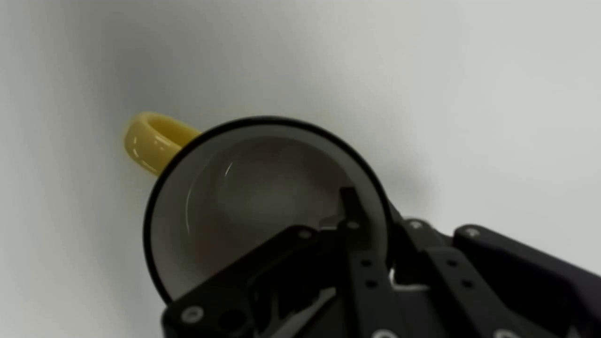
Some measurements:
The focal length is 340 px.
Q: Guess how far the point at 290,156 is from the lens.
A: Seen from the camera, the point at 290,156 lies at a depth of 0.195 meters.
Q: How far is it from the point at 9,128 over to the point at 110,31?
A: Straight-line distance, the point at 9,128 to the point at 110,31: 0.096 meters.
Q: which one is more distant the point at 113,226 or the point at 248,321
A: Of the point at 113,226 and the point at 248,321, the more remote from the camera is the point at 113,226.
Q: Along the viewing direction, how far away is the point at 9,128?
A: Along the camera's viewing axis, the point at 9,128 is 0.227 meters out.
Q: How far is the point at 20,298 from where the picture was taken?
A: Measured from the camera, the point at 20,298 is 0.239 meters away.
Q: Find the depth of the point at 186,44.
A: Seen from the camera, the point at 186,44 lies at a depth of 0.211 meters.
